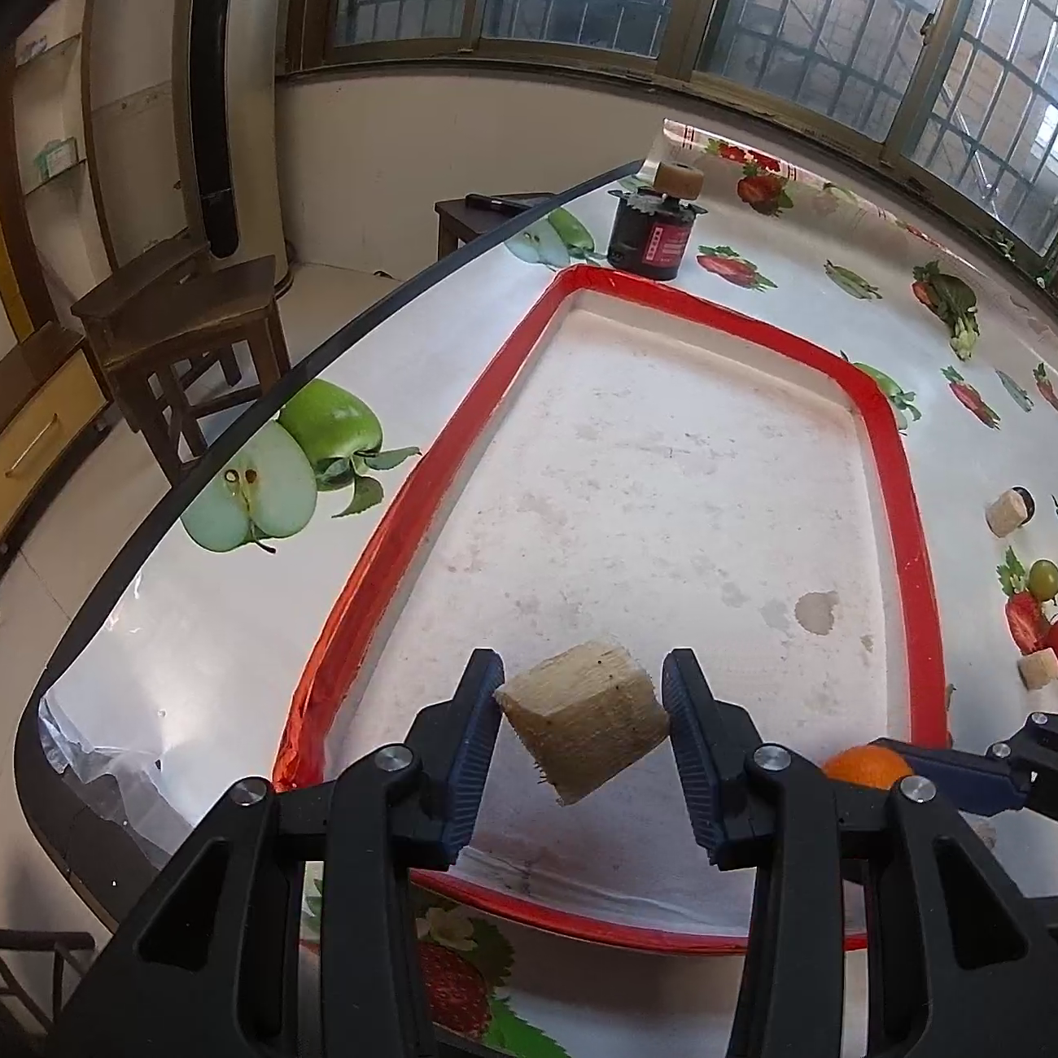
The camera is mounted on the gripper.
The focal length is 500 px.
Which direction in the image, down or up, should the red-rimmed tray at 900,456 be moved toward the sugarcane chunk? Down.
Is the red-rimmed tray at 900,456 supposed to come closer to the camera or go farther from the camera to get to the sugarcane chunk? Closer.
Is the sugarcane chunk over 80 mm across? (yes/no) No.
For the red-rimmed tray at 900,456 to end up at the sugarcane chunk, does it shift right or left? Left.
